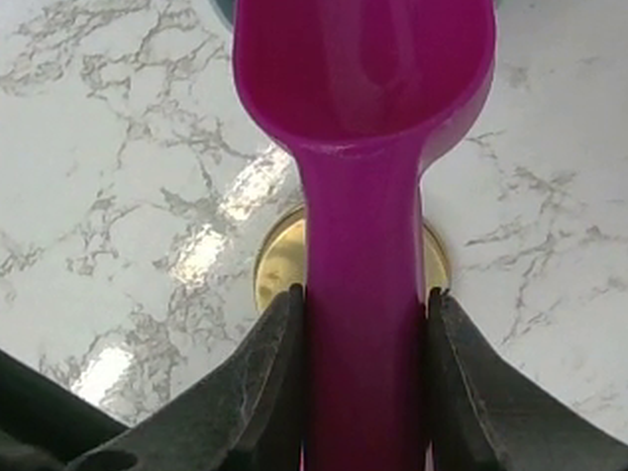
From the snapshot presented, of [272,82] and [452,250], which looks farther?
[452,250]

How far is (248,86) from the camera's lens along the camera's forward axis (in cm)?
14.6

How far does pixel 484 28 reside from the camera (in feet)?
0.474

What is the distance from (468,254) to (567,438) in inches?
10.08

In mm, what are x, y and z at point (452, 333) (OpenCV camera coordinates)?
(21, 15, 117)

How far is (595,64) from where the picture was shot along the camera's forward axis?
29.2 cm

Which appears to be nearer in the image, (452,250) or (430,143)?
(430,143)

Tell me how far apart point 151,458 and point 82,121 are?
0.261m

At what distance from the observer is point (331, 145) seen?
0.446 ft

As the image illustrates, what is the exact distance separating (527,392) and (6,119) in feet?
0.909

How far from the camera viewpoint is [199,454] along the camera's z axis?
0.254 ft

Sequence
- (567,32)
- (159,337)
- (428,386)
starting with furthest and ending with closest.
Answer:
1. (159,337)
2. (567,32)
3. (428,386)

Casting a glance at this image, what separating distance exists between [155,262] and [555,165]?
0.175m

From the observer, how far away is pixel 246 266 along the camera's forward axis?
34.0 cm

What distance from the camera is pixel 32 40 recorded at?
0.995 feet

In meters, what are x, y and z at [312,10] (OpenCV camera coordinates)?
(0.000, -0.044, 0.149)

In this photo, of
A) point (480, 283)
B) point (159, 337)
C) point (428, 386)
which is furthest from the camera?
point (159, 337)

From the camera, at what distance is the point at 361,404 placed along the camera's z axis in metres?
0.132

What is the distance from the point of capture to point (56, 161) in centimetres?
32.5

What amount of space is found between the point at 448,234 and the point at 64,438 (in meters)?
0.213

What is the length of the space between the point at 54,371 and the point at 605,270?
0.254 meters

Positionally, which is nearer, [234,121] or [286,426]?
[286,426]

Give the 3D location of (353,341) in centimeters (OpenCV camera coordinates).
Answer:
(0.7, 1.8, 13.3)
